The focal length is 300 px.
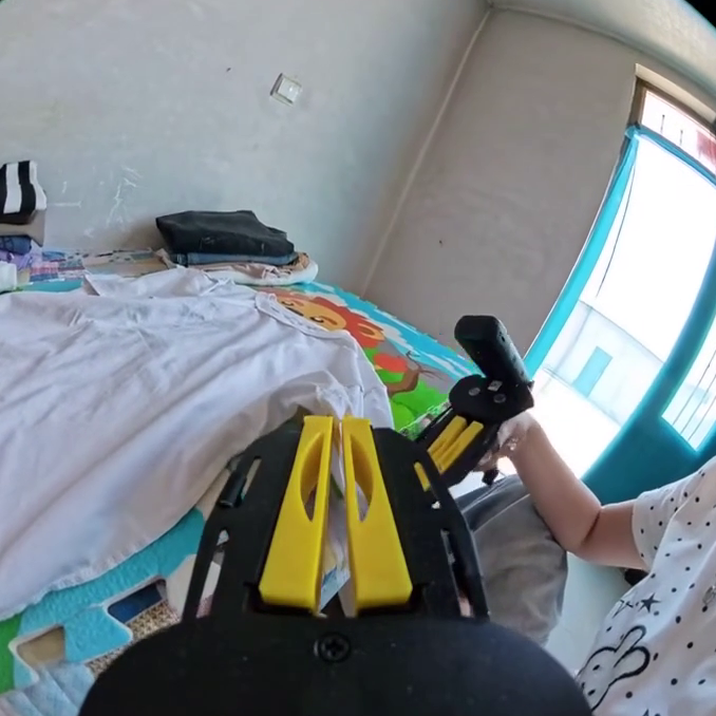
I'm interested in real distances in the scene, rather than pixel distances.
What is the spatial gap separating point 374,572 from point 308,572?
0.02 metres

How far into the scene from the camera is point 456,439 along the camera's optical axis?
24.4 cm

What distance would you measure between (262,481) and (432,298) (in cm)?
195.8

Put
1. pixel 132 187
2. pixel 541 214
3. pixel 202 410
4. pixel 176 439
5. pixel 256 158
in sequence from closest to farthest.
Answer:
pixel 176 439 → pixel 202 410 → pixel 132 187 → pixel 256 158 → pixel 541 214

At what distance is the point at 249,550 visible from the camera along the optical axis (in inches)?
2.34

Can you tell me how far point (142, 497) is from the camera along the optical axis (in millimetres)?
167

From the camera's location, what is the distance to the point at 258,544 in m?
0.06

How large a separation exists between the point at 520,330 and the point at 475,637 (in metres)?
1.86

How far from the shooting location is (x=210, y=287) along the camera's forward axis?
1.925 ft

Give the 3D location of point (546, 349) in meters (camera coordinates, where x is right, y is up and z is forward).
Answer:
(1.127, 0.091, 1.592)

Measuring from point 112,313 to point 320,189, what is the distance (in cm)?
129.5

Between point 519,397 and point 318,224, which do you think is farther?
point 318,224

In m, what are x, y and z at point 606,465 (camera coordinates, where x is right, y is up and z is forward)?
(1.630, -0.608, 1.438)

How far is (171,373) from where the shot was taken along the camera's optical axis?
299 millimetres

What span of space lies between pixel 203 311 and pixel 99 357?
0.712ft

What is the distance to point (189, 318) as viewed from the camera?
17.80 inches

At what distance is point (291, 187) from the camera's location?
4.135 feet

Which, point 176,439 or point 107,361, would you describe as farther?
point 107,361

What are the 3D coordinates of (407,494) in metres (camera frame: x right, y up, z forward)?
(0.015, -0.039, 0.079)

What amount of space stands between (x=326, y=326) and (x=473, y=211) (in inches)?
60.31

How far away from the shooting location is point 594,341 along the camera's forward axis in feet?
5.06

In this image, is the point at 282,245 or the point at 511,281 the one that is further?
the point at 511,281

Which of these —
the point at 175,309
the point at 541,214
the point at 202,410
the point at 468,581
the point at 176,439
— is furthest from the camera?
the point at 541,214
